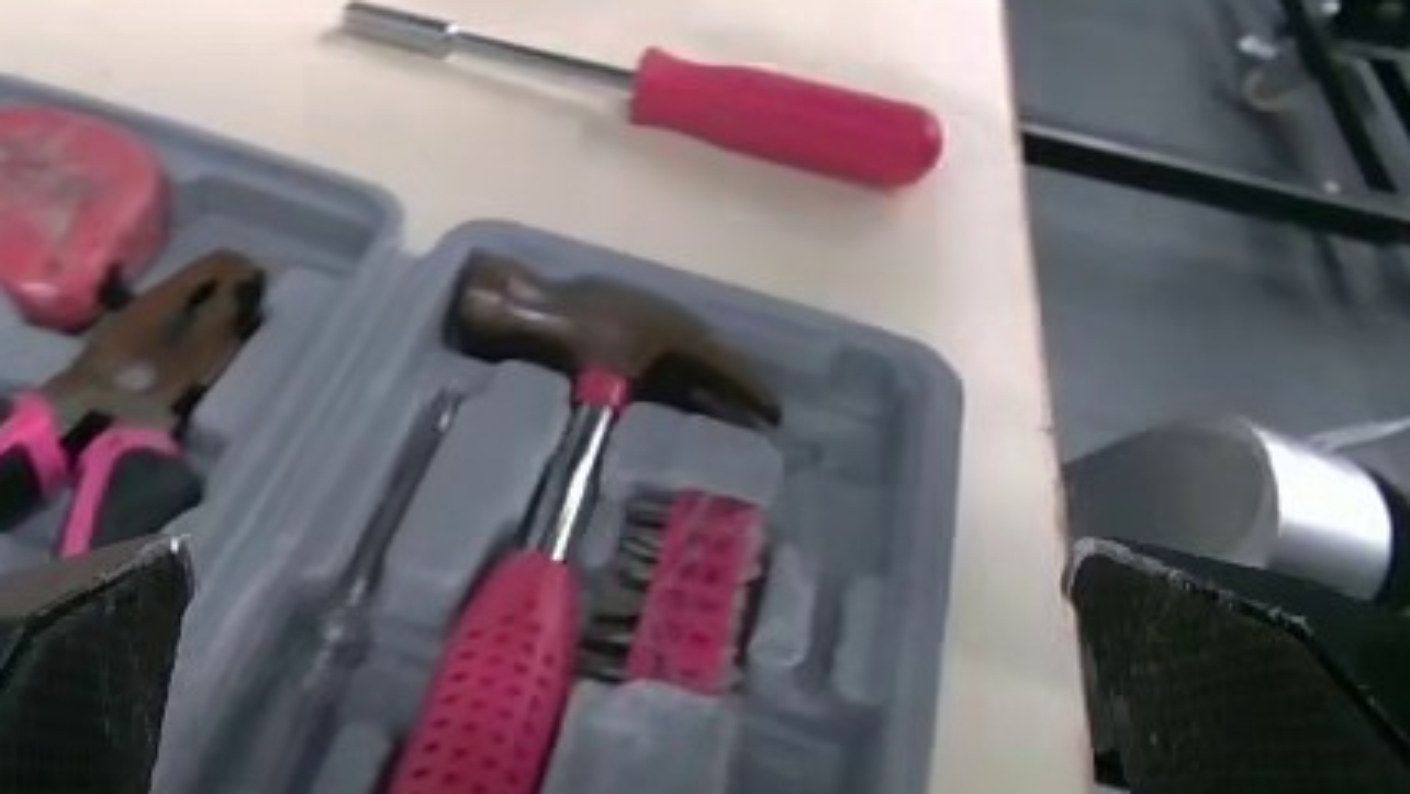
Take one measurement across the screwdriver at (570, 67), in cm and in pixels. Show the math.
Actual size ≈ 17.2 cm
Opposite edges: (343, 13), (936, 156)
Size in the image = sqrt((936 - 343)^2 + (156 - 13)^2) = 610 px
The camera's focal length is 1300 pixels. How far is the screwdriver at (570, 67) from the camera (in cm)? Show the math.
Distance from the camera = focal length * actual size / size in the image = 1300 * 17.2 / 610 = 36.7 cm
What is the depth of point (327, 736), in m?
0.21
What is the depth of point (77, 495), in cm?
23.0
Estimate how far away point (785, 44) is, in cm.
41.2
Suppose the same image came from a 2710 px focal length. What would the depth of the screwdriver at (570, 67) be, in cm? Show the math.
Distance from the camera = focal length * actual size / size in the image = 2710 * 17.2 / 610 = 76.4 cm
